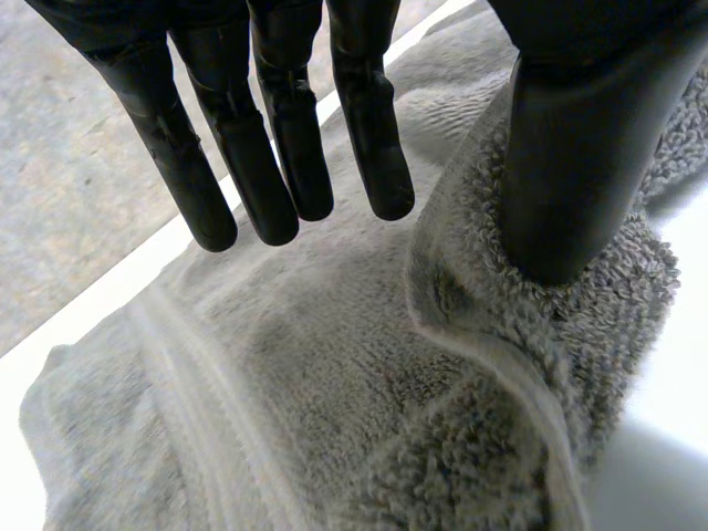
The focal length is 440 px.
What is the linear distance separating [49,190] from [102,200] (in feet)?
0.186

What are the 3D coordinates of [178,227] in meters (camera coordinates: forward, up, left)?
(0.559, 0.054, 0.228)

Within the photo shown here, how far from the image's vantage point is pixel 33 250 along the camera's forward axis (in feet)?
1.724

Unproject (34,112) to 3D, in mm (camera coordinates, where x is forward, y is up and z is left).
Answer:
(502, 183, 374)

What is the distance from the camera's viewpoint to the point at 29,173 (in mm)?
509

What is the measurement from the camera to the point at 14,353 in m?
0.507

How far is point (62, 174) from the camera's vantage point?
20.70 inches

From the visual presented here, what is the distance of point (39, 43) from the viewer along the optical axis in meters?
0.493

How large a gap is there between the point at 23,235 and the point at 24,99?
0.158 m

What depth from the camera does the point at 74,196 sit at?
21.13 inches

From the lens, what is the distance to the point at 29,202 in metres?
0.515

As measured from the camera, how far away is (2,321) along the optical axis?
1.713 ft

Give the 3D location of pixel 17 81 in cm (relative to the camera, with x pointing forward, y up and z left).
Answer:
(48.9, 21.4, 38.4)

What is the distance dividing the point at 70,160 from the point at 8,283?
0.166 meters

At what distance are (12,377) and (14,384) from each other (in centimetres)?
2.2

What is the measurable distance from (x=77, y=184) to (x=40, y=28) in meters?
0.175

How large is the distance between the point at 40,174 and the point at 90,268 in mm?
125

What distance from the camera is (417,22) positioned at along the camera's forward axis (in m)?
0.746
